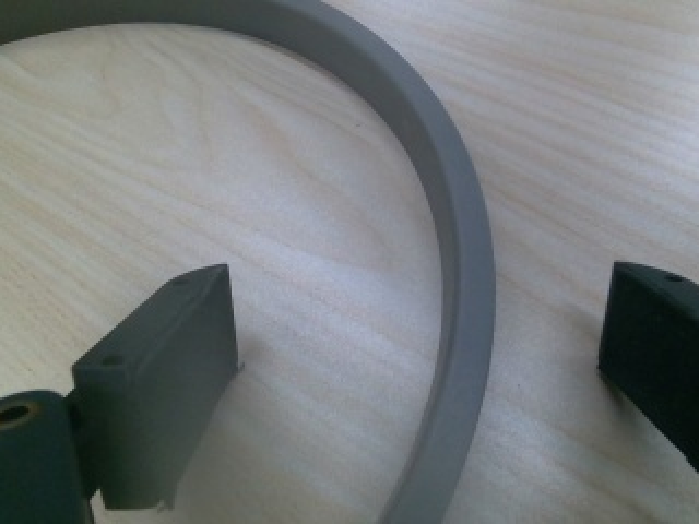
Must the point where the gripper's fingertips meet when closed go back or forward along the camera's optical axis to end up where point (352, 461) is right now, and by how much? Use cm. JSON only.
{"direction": "back", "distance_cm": 1.9}

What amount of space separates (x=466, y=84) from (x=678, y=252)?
0.07 meters

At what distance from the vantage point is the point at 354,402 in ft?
0.32

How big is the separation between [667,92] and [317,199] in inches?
4.27

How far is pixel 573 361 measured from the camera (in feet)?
0.33

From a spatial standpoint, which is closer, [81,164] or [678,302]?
[678,302]

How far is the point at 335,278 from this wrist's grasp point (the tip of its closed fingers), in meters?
0.02

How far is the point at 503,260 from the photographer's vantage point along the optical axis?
0.367 feet

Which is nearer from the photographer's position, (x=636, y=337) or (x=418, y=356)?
(x=636, y=337)

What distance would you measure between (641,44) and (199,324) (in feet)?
0.52

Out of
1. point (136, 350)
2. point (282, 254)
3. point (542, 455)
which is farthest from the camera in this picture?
point (282, 254)

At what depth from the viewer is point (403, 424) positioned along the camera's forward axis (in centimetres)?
9.6

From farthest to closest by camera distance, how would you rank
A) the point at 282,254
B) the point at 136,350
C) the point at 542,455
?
1. the point at 282,254
2. the point at 542,455
3. the point at 136,350

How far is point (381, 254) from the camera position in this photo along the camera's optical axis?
0.12 meters

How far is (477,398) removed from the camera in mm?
84

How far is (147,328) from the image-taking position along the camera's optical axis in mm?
69

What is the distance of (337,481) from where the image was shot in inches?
3.60

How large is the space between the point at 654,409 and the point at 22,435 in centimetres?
8.8

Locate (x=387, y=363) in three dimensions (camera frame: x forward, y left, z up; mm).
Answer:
(102, -8, -22)

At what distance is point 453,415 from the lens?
3.27 inches

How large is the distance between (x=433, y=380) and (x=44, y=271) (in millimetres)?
96

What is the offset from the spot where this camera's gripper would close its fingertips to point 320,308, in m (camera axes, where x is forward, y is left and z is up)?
(-0.003, 0.021, -0.004)

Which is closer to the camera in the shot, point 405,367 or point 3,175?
point 405,367

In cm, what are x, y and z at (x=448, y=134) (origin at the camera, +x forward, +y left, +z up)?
(11.4, -2.4, 3.1)

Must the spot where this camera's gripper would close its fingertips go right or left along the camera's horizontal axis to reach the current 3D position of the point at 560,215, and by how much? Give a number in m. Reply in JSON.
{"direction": "right", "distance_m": 0.038}

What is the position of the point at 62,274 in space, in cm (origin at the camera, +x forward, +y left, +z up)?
(11.8, 6.9, -0.3)

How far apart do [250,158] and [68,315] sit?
59mm
